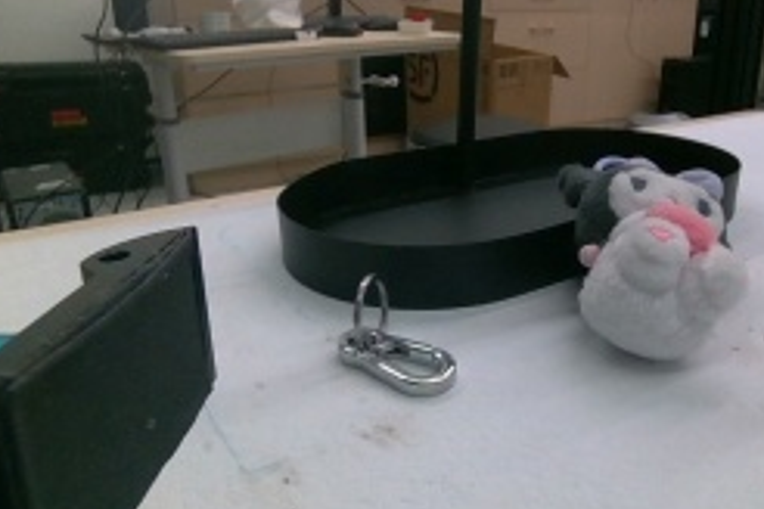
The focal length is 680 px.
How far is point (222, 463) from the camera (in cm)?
19.9
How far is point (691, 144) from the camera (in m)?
0.473
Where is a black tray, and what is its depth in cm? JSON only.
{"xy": [445, 218], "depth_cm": 40.1}
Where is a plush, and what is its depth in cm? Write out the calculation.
Pixel: (666, 274)
Opposite edges: (589, 267), (724, 245)
Apparent size = sqrt((724 - 589)^2 + (267 - 245)^2) = 137 px
True size: about 4.8 cm
Distance from the camera = focal length * true size / apparent size = 680 * 4.8 / 137 = 23.8 cm
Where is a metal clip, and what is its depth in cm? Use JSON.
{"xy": [414, 367], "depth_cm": 24.8}
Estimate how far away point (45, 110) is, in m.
2.377
